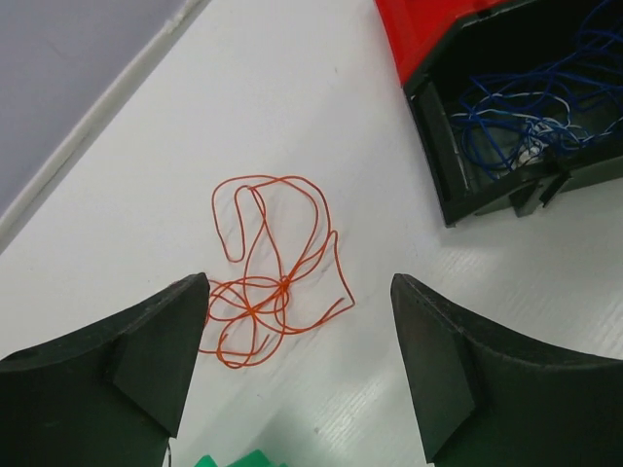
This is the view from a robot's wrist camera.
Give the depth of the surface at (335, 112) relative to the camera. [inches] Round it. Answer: 14
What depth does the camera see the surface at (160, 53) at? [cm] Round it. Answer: 44
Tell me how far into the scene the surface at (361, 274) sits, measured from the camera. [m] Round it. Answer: 0.30
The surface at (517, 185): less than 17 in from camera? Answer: Yes.
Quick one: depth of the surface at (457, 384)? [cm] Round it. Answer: 8
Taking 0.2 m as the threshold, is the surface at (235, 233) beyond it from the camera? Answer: Yes.
